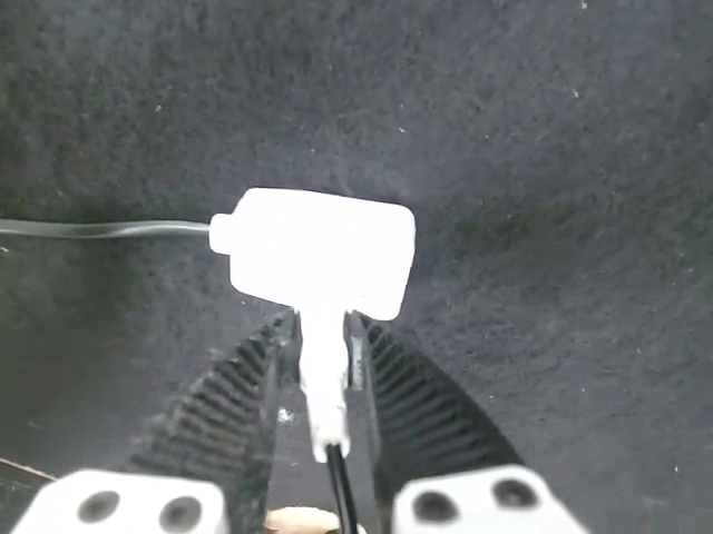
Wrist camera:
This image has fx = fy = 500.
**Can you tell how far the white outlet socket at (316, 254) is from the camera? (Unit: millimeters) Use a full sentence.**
The white outlet socket at (316, 254) is at a depth of 136 mm.

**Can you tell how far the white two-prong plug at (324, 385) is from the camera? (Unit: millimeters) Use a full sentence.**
The white two-prong plug at (324, 385) is at a depth of 121 mm.

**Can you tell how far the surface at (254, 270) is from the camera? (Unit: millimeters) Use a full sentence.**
The surface at (254, 270) is at a depth of 141 mm.

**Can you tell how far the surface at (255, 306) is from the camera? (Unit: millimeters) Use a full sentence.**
The surface at (255, 306) is at a depth of 168 mm.

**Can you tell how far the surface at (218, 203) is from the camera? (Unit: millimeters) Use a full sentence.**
The surface at (218, 203) is at a depth of 148 mm.

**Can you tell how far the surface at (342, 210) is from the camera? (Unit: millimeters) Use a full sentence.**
The surface at (342, 210) is at a depth of 137 mm.

